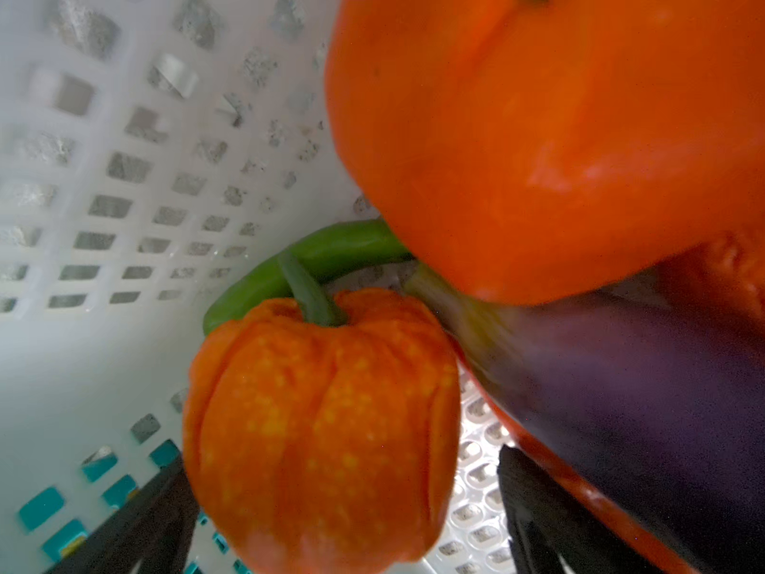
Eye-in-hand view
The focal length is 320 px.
To bring the aubergine at (646, 397) horizontally closer to the ribbed orange pepper at (323, 413), is moving it rightward in the image the wrong way? Yes
A tool is carried from the ribbed orange pepper at (323, 413) straight over to the aubergine at (646, 397). Does it head left or right in the picture? Right
